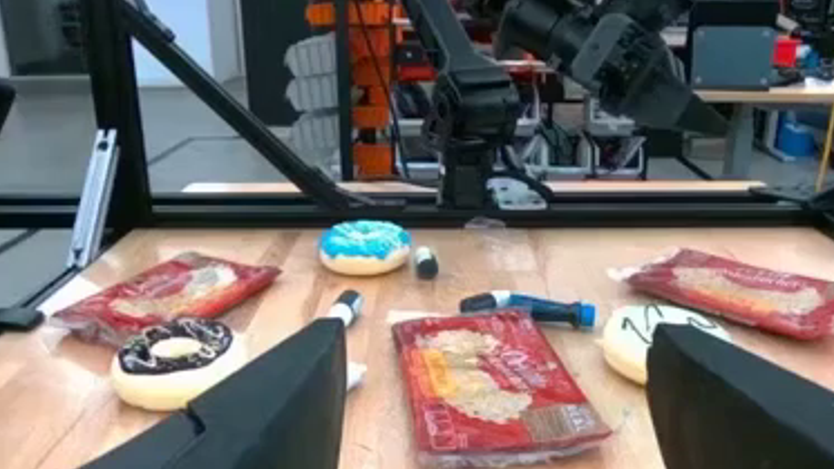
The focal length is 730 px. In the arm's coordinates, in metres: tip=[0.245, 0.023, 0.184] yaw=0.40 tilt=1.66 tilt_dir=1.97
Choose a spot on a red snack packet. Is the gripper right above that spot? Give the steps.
Red snack packet: at (501, 412)
Where the gripper would land: below the image
Error right in the image: about 0.030 m
Error up in the image: about 0.263 m
Image right, in the arm's axes = (cos(yaw), sin(yaw)) = (cos(0.40), sin(0.40)) = (0.921, 0.389)
Image up, in the arm's axes = (-sin(yaw), cos(yaw)) = (-0.389, 0.921)
Move = error right * image right + error up * image up = 0.030 * (0.921, 0.389) + 0.263 * (-0.389, 0.921) = (-0.075, 0.254) m
New position = tip + move = (0.245, 0.023) + (-0.075, 0.254) = (0.170, 0.277) m
Distance to move = sqrt((-0.075)^2 + 0.254^2) = 0.265 m
Lined up (within 0.02 m)? 0.265 >= 0.02, so no
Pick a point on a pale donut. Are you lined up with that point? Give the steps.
Pale donut: at (631, 322)
Where the gripper would land: below the image
Error right in the image: about 0.123 m
Error up in the image: about 0.343 m
Image right, in the arm's axes = (cos(yaw), sin(yaw)) = (cos(0.40), sin(0.40)) = (0.921, 0.389)
Image up, in the arm's axes = (-sin(yaw), cos(yaw)) = (-0.389, 0.921)
Move = error right * image right + error up * image up = 0.123 * (0.921, 0.389) + 0.343 * (-0.389, 0.921) = (-0.020, 0.364) m
New position = tip + move = (0.245, 0.023) + (-0.020, 0.364) = (0.225, 0.387) m
Distance to move = sqrt((-0.020)^2 + 0.364^2) = 0.365 m
Lined up (within 0.02 m)? 0.365 >= 0.02, so no
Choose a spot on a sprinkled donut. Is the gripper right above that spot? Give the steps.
Sprinkled donut: at (184, 353)
Where the gripper would land: below the image
Error right in the image: about -0.165 m
Error up in the image: about 0.312 m
Image right, in the arm's axes = (cos(yaw), sin(yaw)) = (cos(0.40), sin(0.40)) = (0.921, 0.389)
Image up, in the arm's axes = (-sin(yaw), cos(yaw)) = (-0.389, 0.921)
Move = error right * image right + error up * image up = -0.165 * (0.921, 0.389) + 0.312 * (-0.389, 0.921) = (-0.273, 0.223) m
New position = tip + move = (0.245, 0.023) + (-0.273, 0.223) = (-0.028, 0.246) m
Distance to move = sqrt((-0.273)^2 + 0.223^2) = 0.353 m
Lined up (within 0.02 m)? 0.353 >= 0.02, so no
